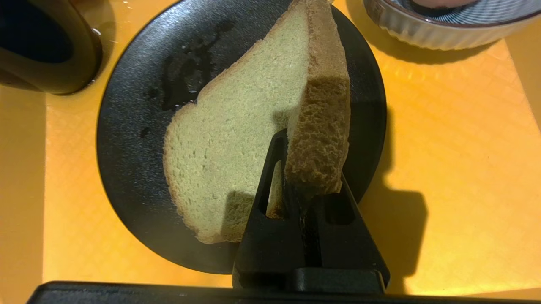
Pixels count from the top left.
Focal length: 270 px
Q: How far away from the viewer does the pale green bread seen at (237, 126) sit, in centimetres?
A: approximately 15.0 cm
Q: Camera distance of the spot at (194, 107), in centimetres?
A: approximately 17.3 cm
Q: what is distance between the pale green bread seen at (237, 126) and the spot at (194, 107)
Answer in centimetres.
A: approximately 4.0 cm
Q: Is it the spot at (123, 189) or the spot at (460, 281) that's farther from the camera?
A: the spot at (123, 189)
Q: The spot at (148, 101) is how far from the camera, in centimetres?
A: approximately 20.6 cm
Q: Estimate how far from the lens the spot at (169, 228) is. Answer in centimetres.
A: approximately 17.8 cm
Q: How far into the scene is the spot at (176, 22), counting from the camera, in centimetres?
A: approximately 20.9 cm
